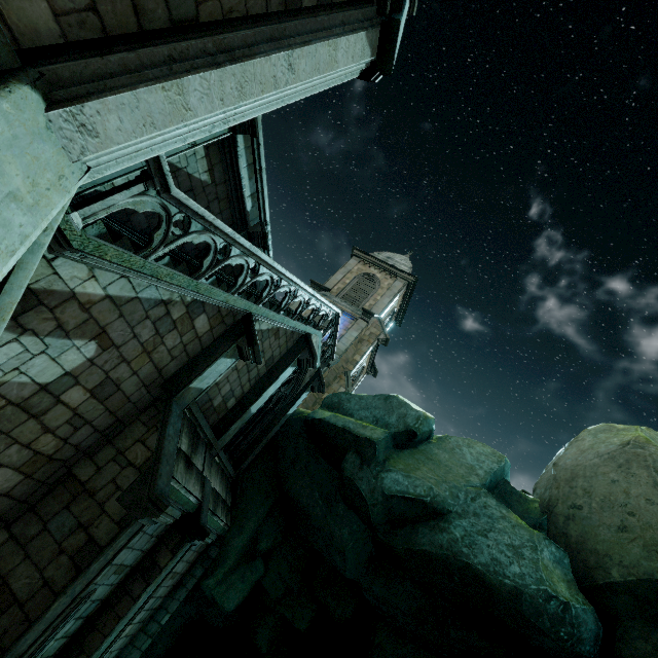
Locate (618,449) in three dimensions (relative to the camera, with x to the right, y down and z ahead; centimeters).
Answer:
(701, 293, 797)

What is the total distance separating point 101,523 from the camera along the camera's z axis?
509 centimetres

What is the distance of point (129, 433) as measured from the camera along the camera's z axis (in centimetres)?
597

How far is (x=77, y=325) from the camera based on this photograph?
14.8 feet

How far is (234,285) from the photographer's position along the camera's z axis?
6852 millimetres

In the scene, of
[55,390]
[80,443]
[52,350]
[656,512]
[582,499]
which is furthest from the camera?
[582,499]

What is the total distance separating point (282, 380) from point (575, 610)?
8.67 metres

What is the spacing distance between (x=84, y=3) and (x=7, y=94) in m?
1.14

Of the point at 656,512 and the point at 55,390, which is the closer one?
the point at 55,390

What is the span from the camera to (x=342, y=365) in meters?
19.9

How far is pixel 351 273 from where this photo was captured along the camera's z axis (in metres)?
25.3

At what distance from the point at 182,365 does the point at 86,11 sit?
5.44 metres

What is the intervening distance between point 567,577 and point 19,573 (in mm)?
10100

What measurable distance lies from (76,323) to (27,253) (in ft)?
5.83

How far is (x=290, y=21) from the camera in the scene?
13.1 feet

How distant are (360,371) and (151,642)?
16.4 meters

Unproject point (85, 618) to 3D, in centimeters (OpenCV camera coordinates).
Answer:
(-488, 581, 660)

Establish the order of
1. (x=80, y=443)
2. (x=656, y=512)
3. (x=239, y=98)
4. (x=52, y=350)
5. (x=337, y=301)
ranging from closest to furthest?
(x=239, y=98) < (x=52, y=350) < (x=80, y=443) < (x=656, y=512) < (x=337, y=301)

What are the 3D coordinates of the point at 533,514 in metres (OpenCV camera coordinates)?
(5.32, 4.83, 8.57)

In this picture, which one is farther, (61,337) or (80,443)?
(80,443)

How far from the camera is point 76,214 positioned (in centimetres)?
368

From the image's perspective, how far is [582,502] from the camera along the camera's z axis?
784cm

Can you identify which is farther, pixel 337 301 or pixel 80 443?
pixel 337 301
